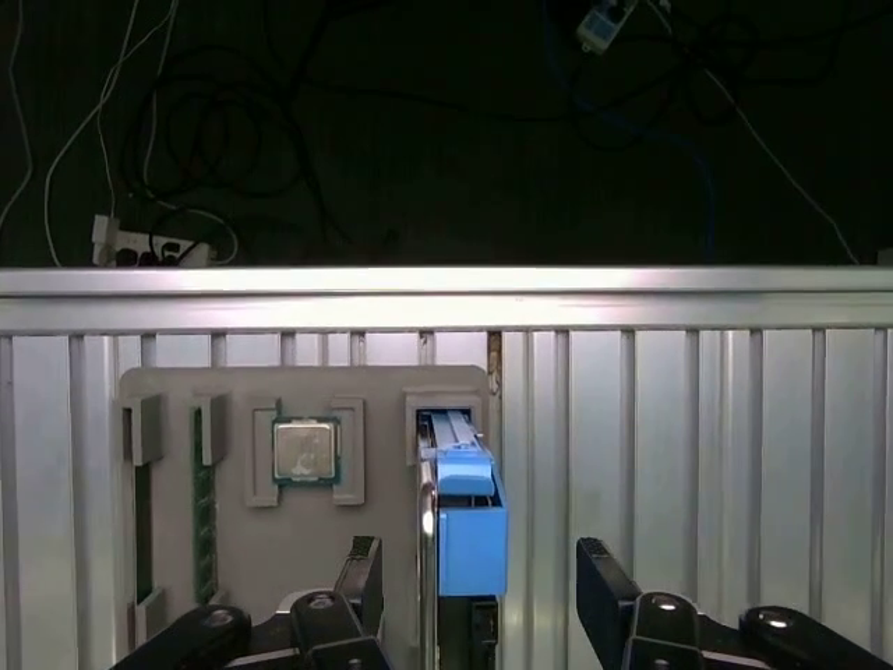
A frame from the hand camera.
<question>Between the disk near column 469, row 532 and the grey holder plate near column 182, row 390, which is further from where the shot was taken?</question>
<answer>the grey holder plate</answer>
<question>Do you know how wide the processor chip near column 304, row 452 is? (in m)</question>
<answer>around 0.035 metres</answer>
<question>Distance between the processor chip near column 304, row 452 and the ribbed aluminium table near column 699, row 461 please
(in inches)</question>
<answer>around 9.1 inches</answer>
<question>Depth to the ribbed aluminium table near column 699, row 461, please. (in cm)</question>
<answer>around 33.0 centimetres</answer>
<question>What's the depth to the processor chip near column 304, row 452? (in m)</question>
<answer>around 0.296 metres</answer>
